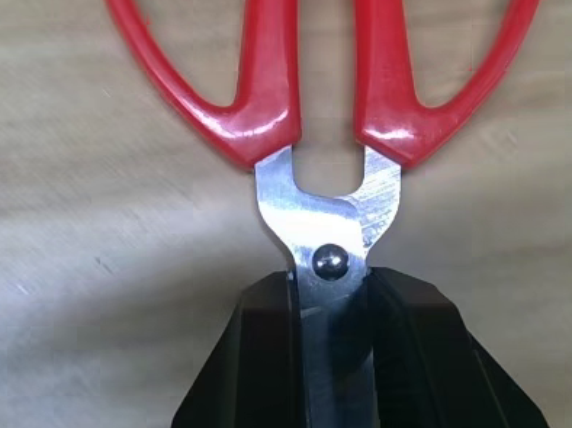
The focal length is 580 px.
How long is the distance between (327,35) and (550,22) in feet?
0.156

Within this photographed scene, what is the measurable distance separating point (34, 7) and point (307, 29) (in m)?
0.052

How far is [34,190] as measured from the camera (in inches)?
4.05

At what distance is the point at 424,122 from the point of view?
0.343 ft

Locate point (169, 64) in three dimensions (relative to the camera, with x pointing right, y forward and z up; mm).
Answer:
(-21, 103, 27)

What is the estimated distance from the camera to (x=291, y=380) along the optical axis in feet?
0.217

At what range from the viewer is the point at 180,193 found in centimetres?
10.4

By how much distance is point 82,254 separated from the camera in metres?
0.102

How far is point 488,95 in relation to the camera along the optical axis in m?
0.108

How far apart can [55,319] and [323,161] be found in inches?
2.22

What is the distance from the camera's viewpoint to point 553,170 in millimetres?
114

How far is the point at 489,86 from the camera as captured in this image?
4.22 inches

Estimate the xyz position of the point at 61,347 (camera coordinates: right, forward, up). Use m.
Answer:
(-0.039, 0.099, -0.023)

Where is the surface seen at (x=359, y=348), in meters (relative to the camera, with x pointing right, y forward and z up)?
(0.012, 0.096, -0.023)

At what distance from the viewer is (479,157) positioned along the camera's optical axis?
11.2cm

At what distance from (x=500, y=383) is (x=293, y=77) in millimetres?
64

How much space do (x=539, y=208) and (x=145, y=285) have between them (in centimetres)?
7.7

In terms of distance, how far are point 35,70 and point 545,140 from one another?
99 millimetres
